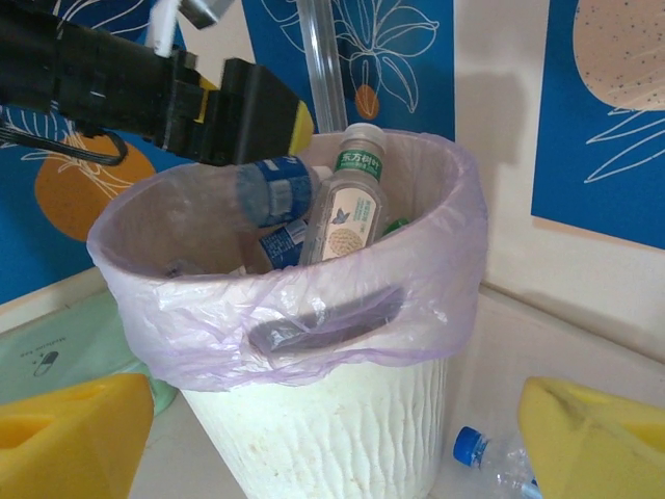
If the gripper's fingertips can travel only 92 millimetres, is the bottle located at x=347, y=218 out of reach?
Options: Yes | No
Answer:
Yes
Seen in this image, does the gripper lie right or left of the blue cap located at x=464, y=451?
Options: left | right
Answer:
left
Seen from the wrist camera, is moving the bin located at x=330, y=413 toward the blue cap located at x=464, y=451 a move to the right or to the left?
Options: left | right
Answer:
right
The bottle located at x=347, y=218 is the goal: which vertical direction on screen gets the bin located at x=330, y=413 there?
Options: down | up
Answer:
up
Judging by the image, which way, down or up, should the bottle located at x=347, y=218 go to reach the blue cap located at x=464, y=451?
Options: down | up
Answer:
down
